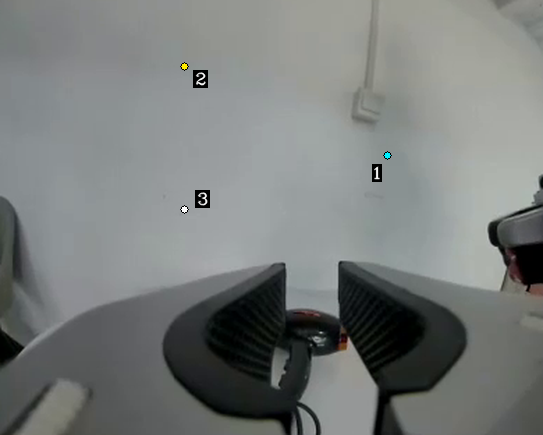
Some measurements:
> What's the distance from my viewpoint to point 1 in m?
0.580m.
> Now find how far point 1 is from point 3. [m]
0.632m.
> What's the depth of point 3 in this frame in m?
0.584m.
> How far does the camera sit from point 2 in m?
0.495m.
